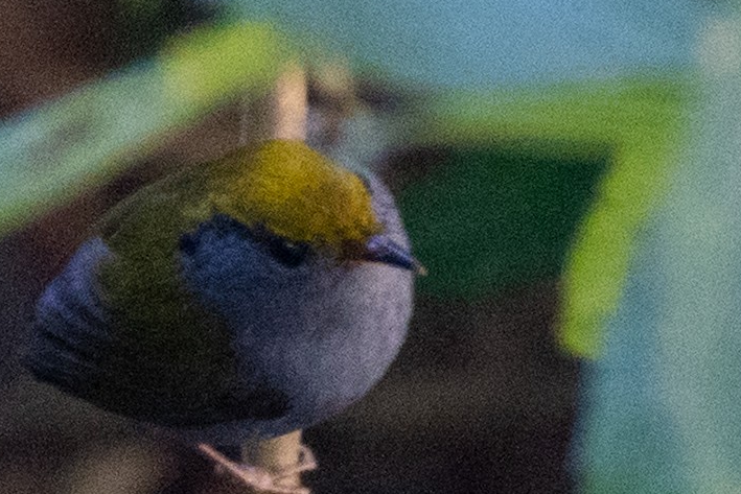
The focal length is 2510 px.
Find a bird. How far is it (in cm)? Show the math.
Position in the image: (231, 302)
Edges: (31, 369), (408, 241)
Size in the image = sqrt((408 - 31)^2 + (369 - 241)^2) = 398 px
Real size ≈ 6.5 cm
Depth = focal length * real size / size in the image = 2510 * 6.5 / 398 = 41.0 cm
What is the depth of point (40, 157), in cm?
20.3
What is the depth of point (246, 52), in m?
0.208
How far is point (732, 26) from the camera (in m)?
0.199
